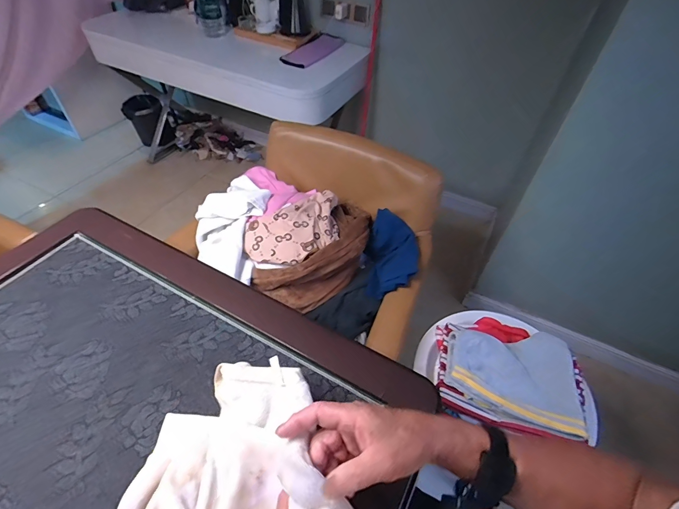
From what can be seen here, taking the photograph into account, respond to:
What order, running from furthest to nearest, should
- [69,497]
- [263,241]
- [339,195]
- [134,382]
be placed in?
[339,195] > [263,241] > [134,382] > [69,497]

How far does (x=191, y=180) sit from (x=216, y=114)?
0.557 m

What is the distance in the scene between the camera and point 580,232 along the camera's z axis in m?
1.116

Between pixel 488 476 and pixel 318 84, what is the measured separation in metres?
1.716

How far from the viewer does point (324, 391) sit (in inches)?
24.15

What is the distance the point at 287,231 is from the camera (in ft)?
3.077

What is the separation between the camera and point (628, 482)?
0.352 meters

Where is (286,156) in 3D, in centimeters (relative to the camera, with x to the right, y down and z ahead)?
(-17.8, -32.8, 118.3)

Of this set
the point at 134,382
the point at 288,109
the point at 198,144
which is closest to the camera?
the point at 134,382

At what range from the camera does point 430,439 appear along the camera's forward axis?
0.356 metres

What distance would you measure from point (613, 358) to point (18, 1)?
3224 mm

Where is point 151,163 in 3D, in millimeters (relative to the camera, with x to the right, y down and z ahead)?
(-1255, -609, 2347)

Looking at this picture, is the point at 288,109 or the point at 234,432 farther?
the point at 288,109

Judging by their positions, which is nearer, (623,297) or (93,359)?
(93,359)

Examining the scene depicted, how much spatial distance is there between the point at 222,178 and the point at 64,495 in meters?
2.134

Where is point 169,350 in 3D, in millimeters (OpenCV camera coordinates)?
(-314, 178, 648)

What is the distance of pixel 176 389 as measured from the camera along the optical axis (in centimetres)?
60.1

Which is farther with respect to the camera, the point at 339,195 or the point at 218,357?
the point at 339,195

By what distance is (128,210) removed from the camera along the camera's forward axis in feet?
6.174

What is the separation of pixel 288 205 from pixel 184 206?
1207 mm

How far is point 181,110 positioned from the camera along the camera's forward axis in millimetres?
2526

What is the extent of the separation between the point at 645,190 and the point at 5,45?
2.682 metres

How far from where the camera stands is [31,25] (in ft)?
5.861
